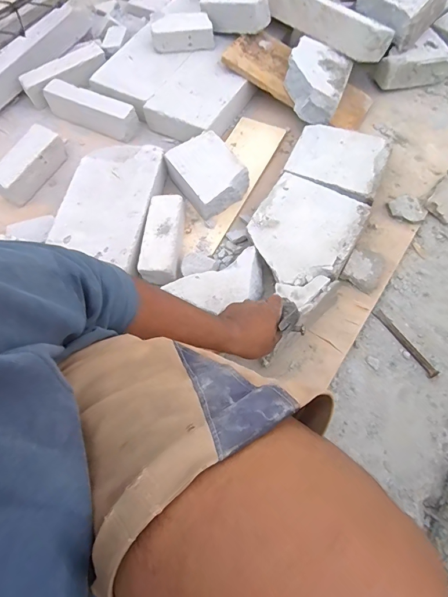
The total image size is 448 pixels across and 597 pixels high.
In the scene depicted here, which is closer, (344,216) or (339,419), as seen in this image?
(339,419)

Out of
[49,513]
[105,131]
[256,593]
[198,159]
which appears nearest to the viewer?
[256,593]

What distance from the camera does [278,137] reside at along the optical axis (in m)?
0.998

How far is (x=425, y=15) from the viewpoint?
38.71 inches

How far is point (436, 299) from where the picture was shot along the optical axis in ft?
2.571

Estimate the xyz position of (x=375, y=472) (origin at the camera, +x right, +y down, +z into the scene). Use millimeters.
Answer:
(268, 306, 644)

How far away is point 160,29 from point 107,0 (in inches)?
16.86

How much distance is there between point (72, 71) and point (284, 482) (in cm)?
123.7

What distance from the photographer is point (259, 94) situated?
1.051 metres

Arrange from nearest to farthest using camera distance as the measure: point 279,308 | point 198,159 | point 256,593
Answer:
point 256,593
point 279,308
point 198,159

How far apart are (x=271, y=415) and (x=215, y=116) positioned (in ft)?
2.979

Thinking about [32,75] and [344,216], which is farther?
[32,75]

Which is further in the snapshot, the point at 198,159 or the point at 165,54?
the point at 165,54

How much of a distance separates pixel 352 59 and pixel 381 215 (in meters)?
0.433

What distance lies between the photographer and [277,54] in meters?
1.017

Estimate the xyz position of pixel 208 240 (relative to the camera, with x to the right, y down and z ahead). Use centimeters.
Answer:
(-3.6, -13.5, 85.7)

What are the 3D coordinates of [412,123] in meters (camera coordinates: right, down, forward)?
(0.521, -0.486, 1.011)

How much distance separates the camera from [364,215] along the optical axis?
0.790 metres

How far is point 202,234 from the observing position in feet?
2.842

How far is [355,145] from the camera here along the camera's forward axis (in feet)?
2.877

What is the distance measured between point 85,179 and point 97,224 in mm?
136

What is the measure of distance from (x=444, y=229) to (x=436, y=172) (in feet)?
0.556

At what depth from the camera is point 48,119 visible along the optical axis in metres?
1.040
